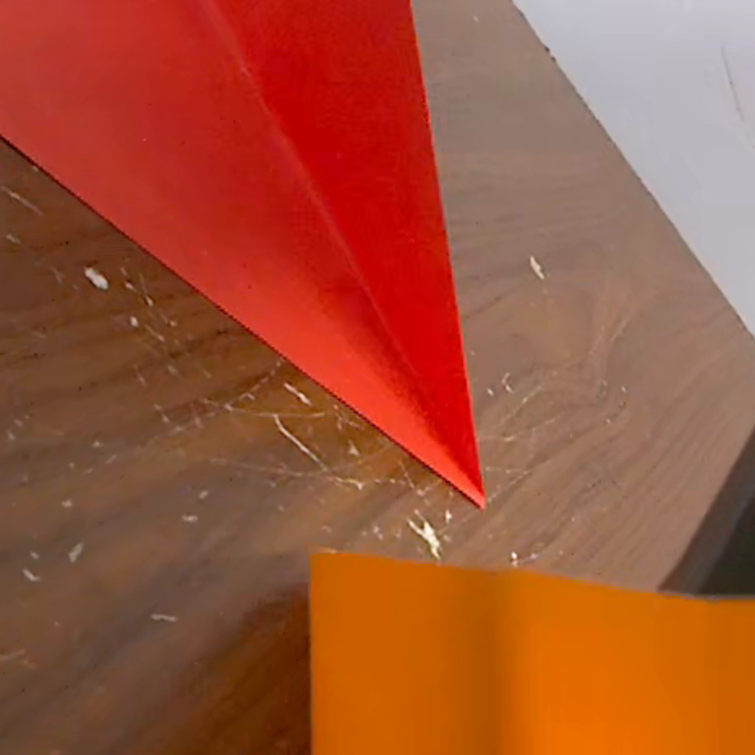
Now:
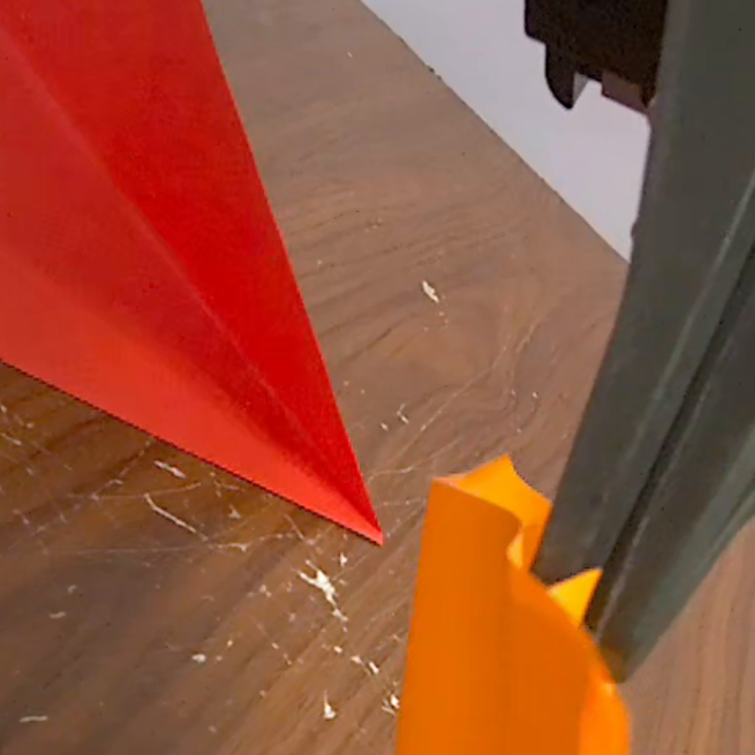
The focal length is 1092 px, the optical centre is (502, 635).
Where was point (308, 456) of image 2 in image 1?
[425, 408]
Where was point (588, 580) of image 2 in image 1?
moved
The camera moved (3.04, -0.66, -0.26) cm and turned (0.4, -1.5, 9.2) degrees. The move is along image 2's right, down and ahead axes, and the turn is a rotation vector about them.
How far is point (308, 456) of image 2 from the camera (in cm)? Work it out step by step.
Match in image 1: (425, 408)
Lens distortion: small, but non-square pixels can throw off triangulation
Depth ≈ 29.6 cm
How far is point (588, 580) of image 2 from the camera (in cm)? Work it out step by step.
Match in image 1: it moved, so can't triangulate
Depth ≈ 11.5 cm
